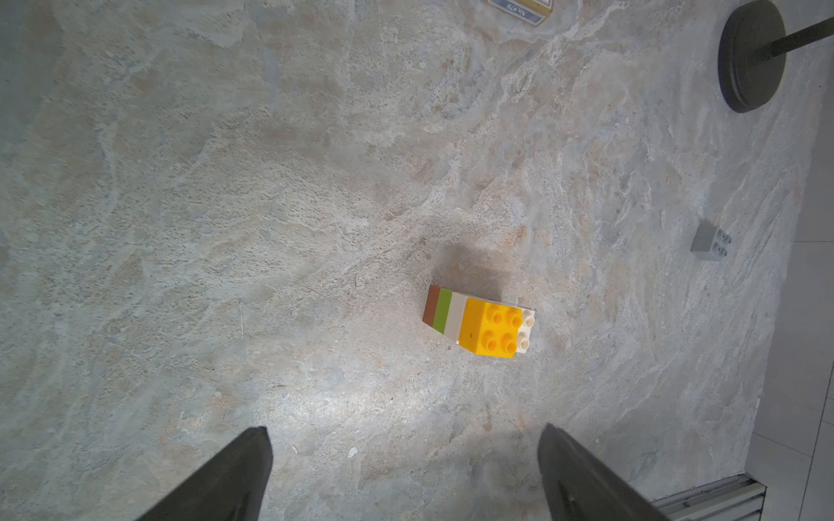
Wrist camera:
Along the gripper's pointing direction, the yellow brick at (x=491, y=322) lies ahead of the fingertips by 84 mm.
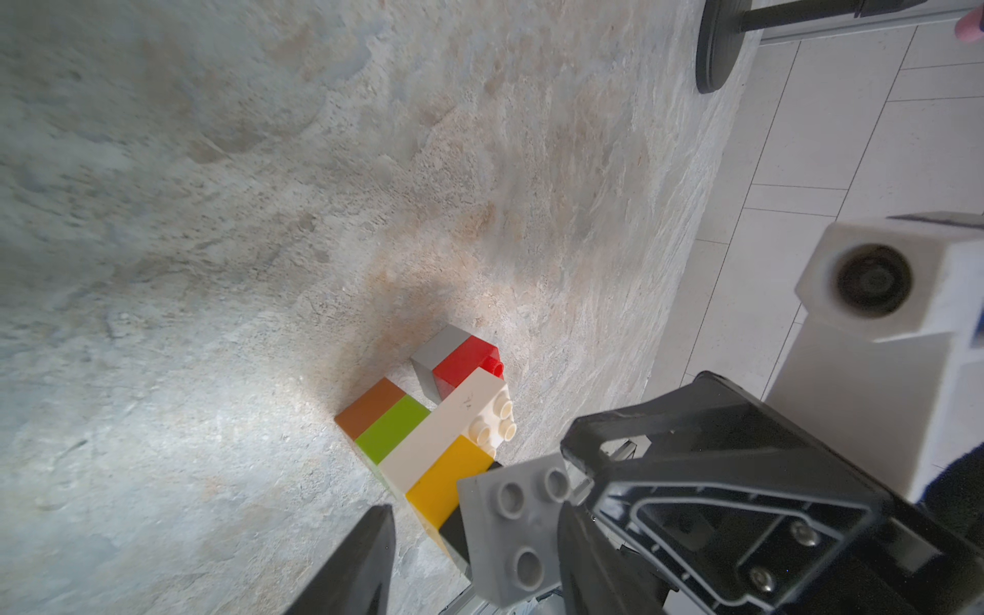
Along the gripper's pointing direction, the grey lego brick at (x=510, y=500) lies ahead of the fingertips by 10 mm.
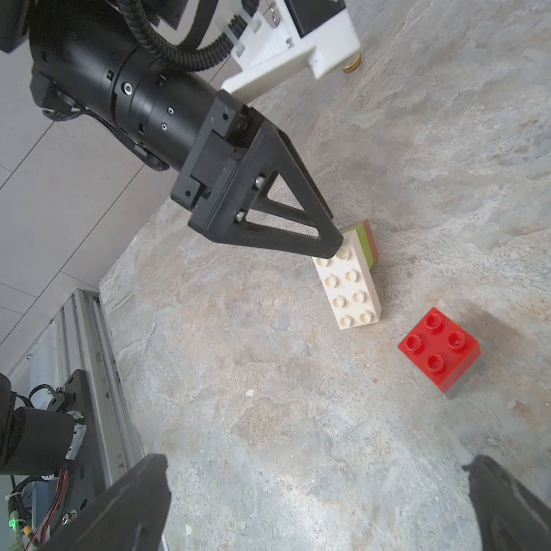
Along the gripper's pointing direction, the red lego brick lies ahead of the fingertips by 82 mm.
